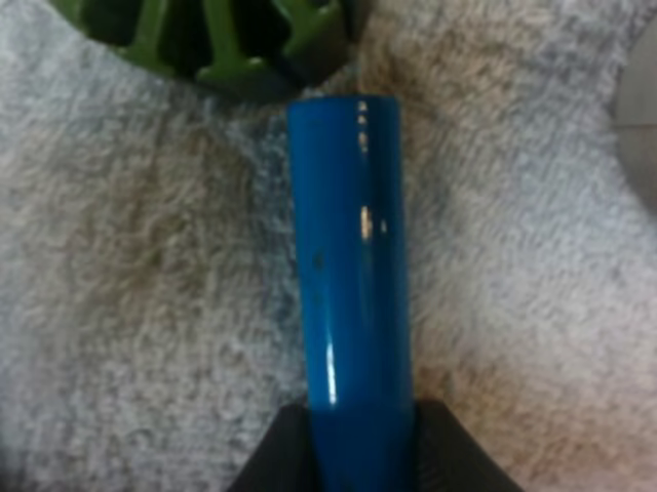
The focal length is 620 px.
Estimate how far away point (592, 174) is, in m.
0.099
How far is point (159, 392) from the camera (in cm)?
10.7
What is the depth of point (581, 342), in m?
0.104
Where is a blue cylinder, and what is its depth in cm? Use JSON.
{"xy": [354, 267], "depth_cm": 7.7}
